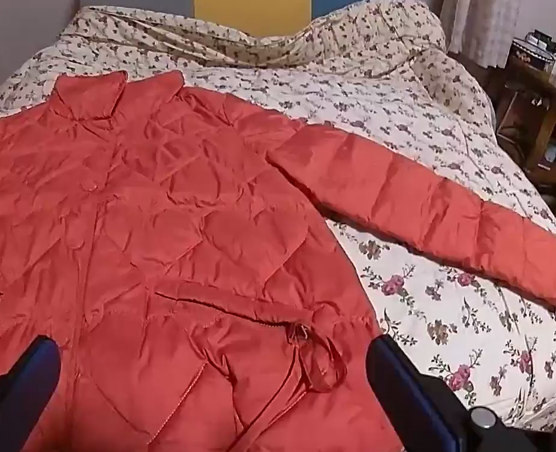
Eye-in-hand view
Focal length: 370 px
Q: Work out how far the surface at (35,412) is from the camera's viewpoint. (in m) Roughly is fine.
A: 0.08 meters.
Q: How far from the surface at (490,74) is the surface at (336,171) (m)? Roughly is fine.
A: 1.71 meters.
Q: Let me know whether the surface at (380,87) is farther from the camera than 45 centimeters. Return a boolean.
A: True
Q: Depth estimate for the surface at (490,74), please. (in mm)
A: 1578 millimeters.
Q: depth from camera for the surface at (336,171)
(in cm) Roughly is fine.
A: 45 centimeters.
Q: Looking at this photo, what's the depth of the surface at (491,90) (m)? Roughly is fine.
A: 1.61 meters.
